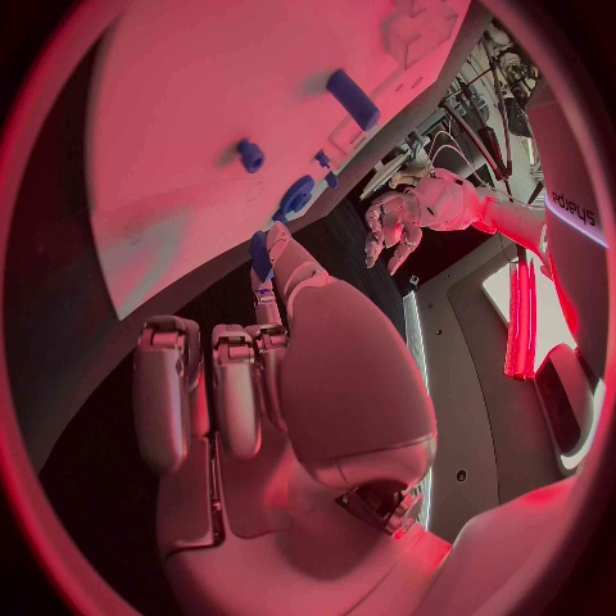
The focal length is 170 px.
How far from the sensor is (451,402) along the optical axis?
115.1 cm

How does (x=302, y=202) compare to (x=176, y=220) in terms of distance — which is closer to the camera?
(x=176, y=220)

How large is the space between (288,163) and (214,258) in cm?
13.8

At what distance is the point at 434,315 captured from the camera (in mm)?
1978

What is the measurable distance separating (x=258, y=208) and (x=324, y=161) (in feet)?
0.313

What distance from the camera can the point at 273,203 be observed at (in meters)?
0.219

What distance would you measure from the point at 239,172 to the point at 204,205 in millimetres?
35

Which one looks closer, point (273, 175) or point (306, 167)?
point (273, 175)

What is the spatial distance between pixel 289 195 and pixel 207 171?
0.153 m

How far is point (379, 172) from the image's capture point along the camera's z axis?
4.209ft

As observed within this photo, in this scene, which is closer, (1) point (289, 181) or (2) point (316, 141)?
(2) point (316, 141)

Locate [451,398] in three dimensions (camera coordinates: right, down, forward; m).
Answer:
(1.378, 0.677, 1.174)

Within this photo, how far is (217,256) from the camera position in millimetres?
215

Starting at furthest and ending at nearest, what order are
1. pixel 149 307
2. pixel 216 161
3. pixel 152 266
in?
pixel 149 307 > pixel 152 266 > pixel 216 161

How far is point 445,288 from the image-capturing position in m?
2.063

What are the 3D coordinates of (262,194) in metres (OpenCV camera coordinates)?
(-0.045, -0.101, 0.175)

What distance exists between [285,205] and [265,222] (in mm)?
42

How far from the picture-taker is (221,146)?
0.246 ft

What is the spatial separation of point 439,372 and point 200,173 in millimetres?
2113

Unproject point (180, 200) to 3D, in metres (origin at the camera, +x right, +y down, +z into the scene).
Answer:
(-0.079, -0.055, 0.087)

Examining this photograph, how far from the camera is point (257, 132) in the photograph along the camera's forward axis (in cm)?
8.7

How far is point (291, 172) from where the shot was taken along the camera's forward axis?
0.180m

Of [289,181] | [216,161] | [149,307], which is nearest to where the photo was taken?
[216,161]
